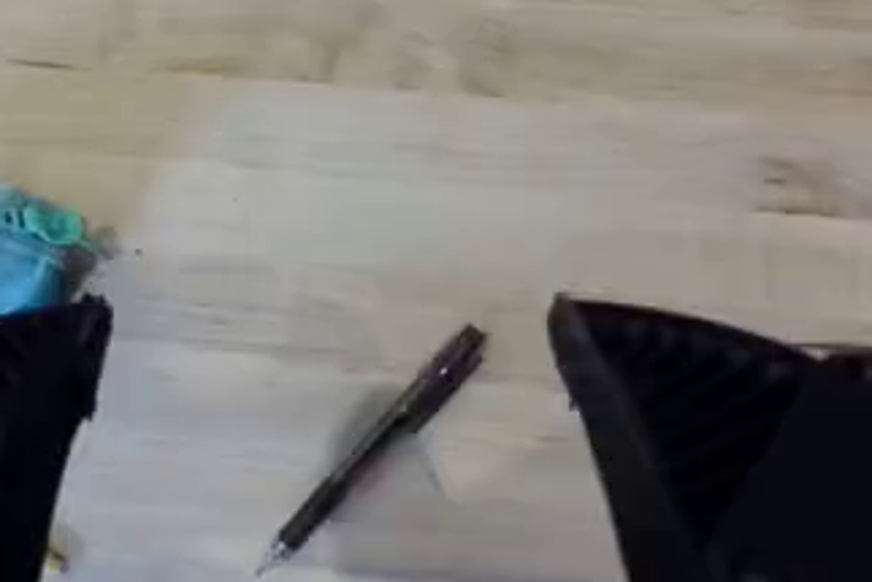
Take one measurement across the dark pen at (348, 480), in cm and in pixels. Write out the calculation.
Actual size ≈ 14.0 cm
Edges: (273, 565), (481, 333)
Size in the image = √((481 - 273)² + (565 - 333)²) = 312 px
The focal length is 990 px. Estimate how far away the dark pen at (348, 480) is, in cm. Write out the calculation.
Depth = focal length · actual size / size in the image = 990 · 14.0 / 312 = 44.4 cm
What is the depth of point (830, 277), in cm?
44.0
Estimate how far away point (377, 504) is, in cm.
44.5
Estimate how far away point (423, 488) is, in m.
0.444
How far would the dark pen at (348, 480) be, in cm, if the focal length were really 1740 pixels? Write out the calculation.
Depth = focal length · actual size / size in the image = 1740 · 14.0 / 312 = 78.1 cm
